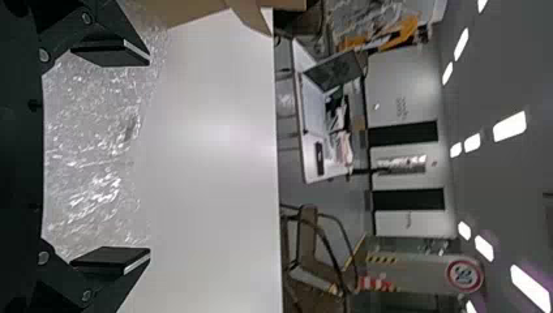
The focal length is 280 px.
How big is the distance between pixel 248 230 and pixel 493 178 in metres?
6.04

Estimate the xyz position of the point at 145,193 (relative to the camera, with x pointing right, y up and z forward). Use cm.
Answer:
(-15.4, -4.4, 32.1)

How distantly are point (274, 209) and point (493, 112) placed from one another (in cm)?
571.1

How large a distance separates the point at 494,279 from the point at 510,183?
2328 millimetres

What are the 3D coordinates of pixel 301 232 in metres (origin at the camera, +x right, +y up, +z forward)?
(0.138, -0.513, 1.873)

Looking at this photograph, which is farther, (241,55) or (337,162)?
(337,162)

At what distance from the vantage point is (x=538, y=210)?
3710 millimetres

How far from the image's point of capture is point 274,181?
1.987 feet

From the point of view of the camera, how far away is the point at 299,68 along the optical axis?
3.825 feet

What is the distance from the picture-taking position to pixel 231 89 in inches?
19.25

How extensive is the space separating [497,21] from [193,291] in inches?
231.38

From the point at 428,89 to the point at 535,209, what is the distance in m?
5.10

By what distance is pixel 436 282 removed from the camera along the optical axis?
5.97 metres

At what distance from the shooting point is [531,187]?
3.82 m

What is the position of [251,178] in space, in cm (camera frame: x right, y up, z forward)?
(-5.5, -4.2, 52.7)

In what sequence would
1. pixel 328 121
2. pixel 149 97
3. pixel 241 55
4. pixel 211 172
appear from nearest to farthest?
pixel 149 97 < pixel 211 172 < pixel 241 55 < pixel 328 121

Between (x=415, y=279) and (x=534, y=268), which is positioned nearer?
(x=534, y=268)

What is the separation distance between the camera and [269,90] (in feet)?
2.03

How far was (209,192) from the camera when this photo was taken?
16.51 inches

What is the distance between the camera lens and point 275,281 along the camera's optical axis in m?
0.57

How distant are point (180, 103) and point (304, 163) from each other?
80.0cm

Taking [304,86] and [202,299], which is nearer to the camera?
[202,299]

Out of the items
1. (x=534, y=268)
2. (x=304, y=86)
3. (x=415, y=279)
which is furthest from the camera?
(x=415, y=279)
